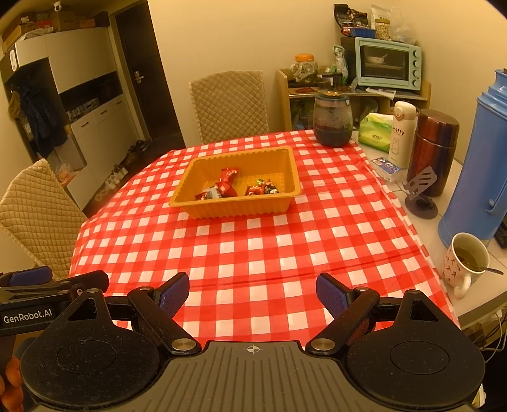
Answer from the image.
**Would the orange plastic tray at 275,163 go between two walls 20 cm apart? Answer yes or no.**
no

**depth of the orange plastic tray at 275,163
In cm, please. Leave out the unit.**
60.4

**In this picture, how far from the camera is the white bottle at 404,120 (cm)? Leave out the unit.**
47.7

